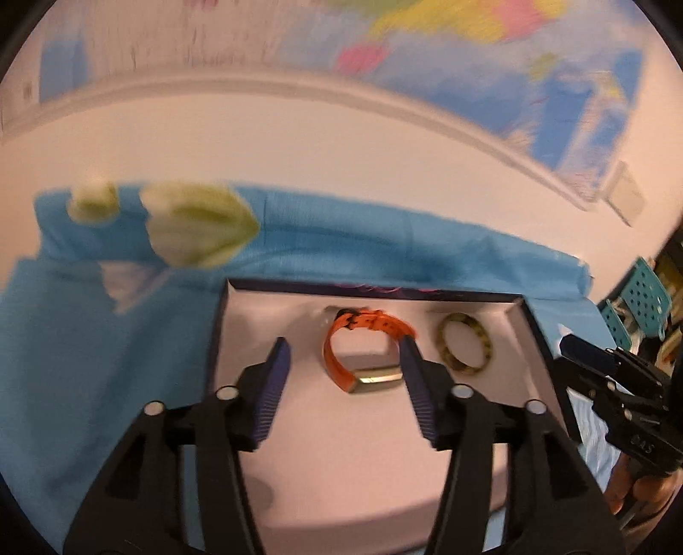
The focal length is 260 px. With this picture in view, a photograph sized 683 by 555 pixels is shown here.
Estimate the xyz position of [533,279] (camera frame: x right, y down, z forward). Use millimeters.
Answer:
(301, 7, 338)

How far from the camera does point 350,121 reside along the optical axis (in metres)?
0.19

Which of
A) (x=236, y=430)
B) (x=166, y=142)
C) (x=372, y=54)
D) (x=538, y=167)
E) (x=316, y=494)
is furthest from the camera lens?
(x=538, y=167)

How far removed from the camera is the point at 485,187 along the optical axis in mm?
253

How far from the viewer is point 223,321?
16.7cm

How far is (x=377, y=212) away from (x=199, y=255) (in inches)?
7.16

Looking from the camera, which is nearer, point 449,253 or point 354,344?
point 354,344

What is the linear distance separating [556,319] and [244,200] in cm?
42.6

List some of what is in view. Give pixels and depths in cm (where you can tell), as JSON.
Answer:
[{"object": "orange-strapped watch", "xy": [365, 354], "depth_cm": 19.0}, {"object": "green-and-yellow patterned bangle", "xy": [465, 348]}, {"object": "white floor", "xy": [341, 460], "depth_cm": 13.3}]

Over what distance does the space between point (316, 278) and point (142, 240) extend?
0.19 meters

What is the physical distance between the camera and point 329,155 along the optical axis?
214 mm

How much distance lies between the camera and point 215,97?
157 millimetres

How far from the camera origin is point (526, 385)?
0.661 ft

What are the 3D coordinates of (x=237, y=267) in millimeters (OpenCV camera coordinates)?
(-104, -7, 245)

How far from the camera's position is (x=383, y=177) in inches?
9.34

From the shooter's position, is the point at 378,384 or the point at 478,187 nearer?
the point at 378,384

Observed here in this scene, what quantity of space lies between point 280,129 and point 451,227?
8.13 inches

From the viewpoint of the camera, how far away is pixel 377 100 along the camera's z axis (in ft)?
0.59
